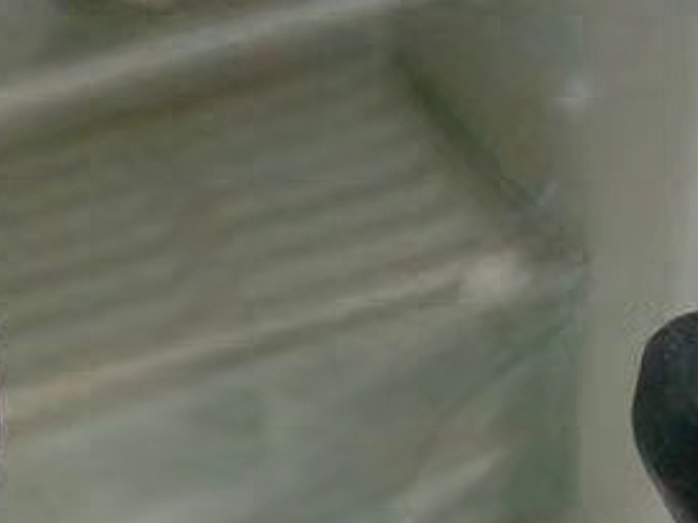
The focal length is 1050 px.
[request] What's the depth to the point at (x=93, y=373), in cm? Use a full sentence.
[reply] Seen from the camera, the point at (x=93, y=373) lies at a depth of 50.3 centimetres.
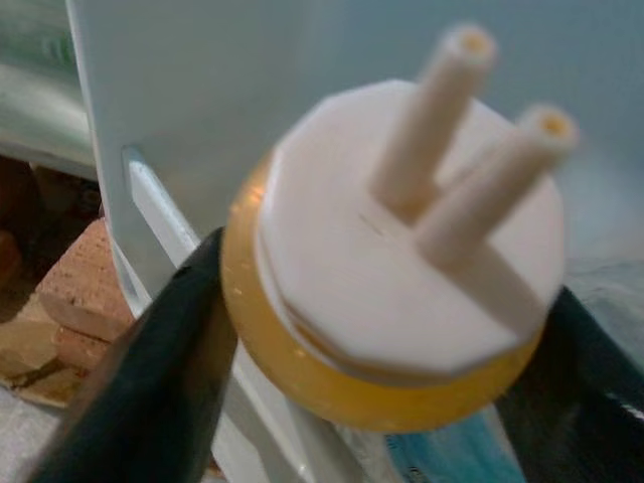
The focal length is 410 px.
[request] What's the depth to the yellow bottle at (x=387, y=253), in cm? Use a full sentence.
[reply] Seen from the camera, the yellow bottle at (x=387, y=253) lies at a depth of 5.9 centimetres.
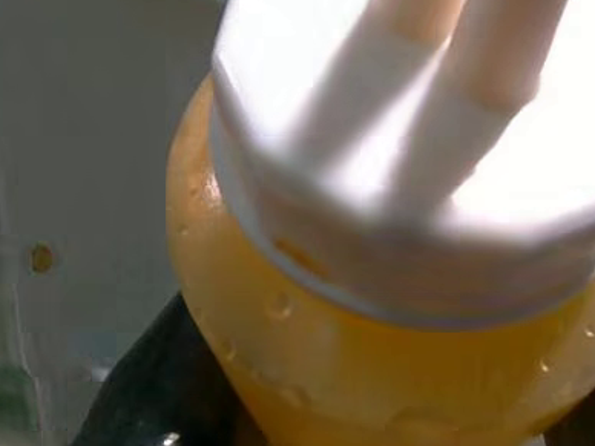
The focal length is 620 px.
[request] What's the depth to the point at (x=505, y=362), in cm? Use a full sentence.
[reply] Seen from the camera, the point at (x=505, y=362) lies at a depth of 5.6 centimetres.
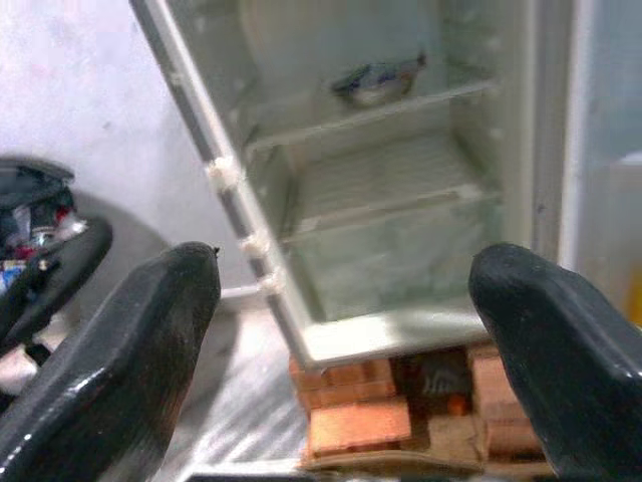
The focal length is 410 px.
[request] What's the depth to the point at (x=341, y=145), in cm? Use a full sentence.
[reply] Seen from the camera, the point at (x=341, y=145) lies at a depth of 88.8 centimetres.
